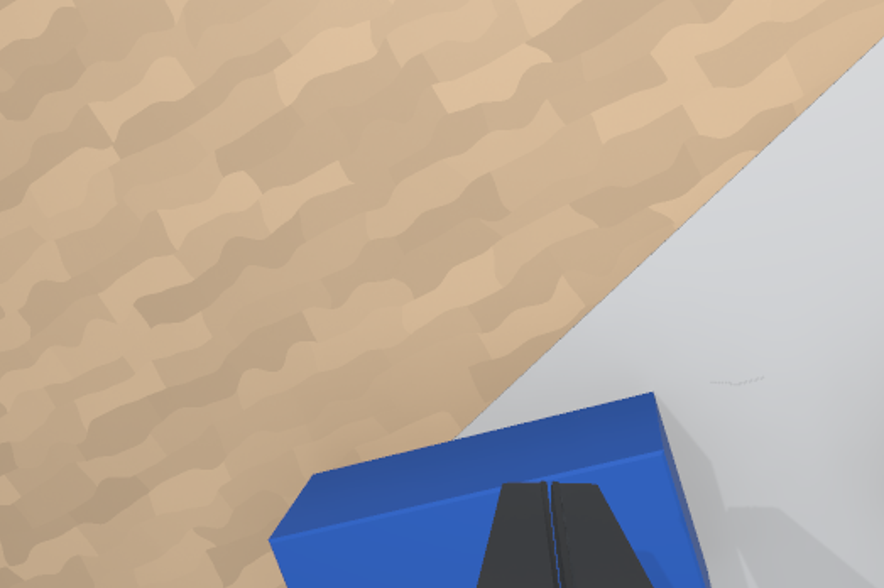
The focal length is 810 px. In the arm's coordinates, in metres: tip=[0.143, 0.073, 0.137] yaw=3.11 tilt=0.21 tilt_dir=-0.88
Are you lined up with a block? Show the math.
Block: at (436, 512)
Where the gripper would land: (570, 291)
Gap right in the image ~ -0.029 m
Gap up in the image ~ -0.045 m
Image right, in the arm's axes = (cos(yaw), sin(yaw)) = (cos(3.11), sin(3.11)) = (-1.000, 0.032)
Image up, in the arm's axes = (-sin(yaw), cos(yaw)) = (-0.032, -1.000)
Move = gap right * image right + gap up * image up = -0.029 * (-1.000, 0.032) + (-0.045) * (-0.032, -1.000) = (0.030, 0.044) m
Target = tip + move = (0.143, 0.073) + (0.030, 0.044) = (0.173, 0.117) m
Distance to move = sqrt(0.030**2 + 0.044**2) = 0.053 m
Lined up (within 0.02 m)? 0.053 >= 0.02, so no
